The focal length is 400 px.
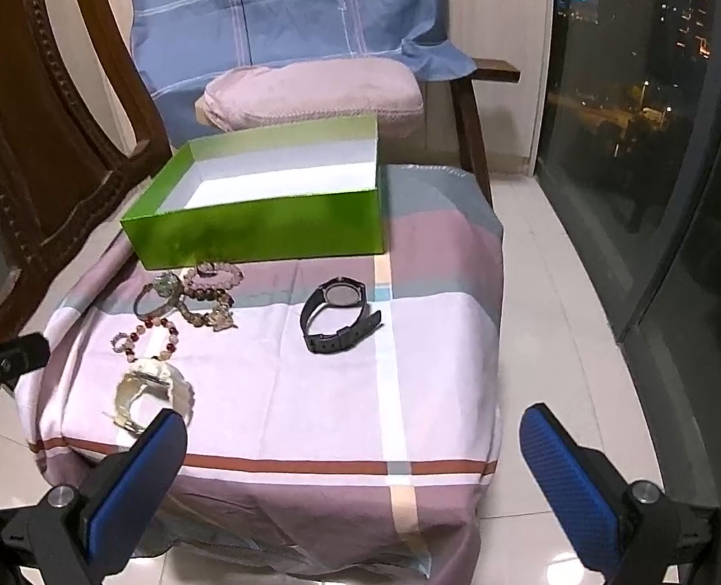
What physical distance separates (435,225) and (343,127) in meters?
0.20

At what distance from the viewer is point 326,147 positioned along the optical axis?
1.685 feet

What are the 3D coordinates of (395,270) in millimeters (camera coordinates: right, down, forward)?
(33, -20, 369)

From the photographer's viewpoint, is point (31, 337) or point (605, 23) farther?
point (605, 23)

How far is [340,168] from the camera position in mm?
520

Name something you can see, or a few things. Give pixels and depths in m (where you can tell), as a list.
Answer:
- pillow [314,93]: 0.577 m
- cloth-draped worktop [427,368]: 0.288 m
- carved wooden chair [6,90]
- window [705,90]

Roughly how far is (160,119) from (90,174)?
0.529 feet

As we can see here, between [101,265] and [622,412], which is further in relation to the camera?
[622,412]

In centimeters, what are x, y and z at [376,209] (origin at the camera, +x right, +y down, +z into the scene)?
(1.4, -7.5, 35.2)

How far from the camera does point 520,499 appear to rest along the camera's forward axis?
1.879 feet

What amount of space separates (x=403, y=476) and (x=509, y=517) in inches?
18.36

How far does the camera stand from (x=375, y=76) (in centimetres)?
63.6

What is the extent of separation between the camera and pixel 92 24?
1.121 ft

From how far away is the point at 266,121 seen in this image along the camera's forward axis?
55.2 cm

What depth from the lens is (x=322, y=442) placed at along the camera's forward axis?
253 millimetres

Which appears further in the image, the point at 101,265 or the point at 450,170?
the point at 450,170

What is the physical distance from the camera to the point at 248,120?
0.56 meters

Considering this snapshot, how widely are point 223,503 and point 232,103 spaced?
596 millimetres
